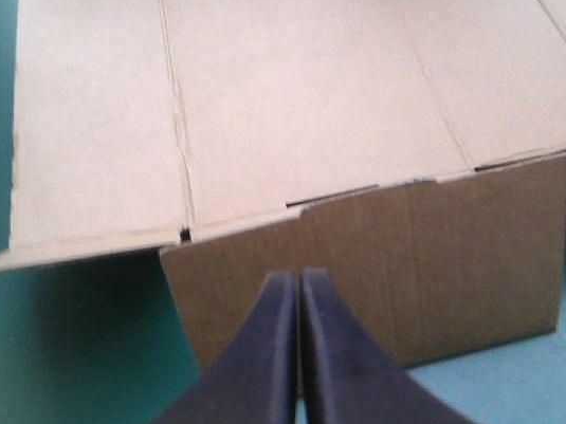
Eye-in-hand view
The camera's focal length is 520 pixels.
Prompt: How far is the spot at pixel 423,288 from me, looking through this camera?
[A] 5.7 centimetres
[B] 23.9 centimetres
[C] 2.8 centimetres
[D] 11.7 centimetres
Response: [B]

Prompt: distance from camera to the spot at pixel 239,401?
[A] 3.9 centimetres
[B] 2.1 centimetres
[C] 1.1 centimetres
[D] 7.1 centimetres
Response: [D]

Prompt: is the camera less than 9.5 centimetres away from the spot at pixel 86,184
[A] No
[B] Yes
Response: [A]

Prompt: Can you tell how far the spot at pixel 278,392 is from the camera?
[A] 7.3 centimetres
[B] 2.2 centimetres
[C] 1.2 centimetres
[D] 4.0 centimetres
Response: [A]

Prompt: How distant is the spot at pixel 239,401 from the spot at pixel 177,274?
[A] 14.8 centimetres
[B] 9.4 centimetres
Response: [A]

